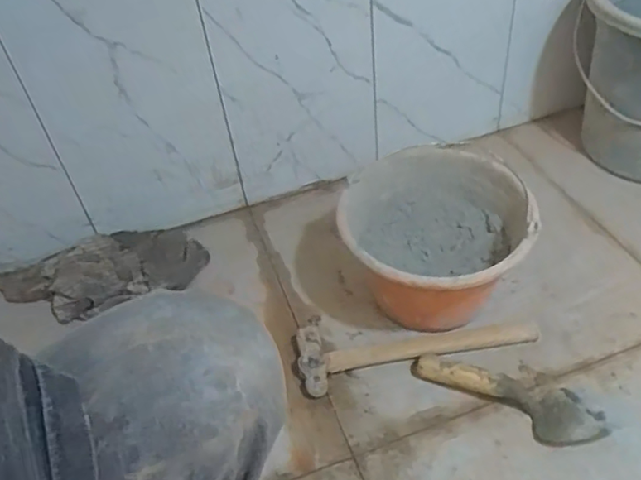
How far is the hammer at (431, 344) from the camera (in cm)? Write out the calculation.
Edges: (304, 386), (537, 326)
True size across the line of sight: about 31.9 cm
Size in pixels = sqrt((537 - 304)^2 + (386 - 326)^2) = 241 px
Focal length: about 590 px
Depth = focal length * true size / size in pixels = 590 * 31.9 / 241 = 78.1 cm
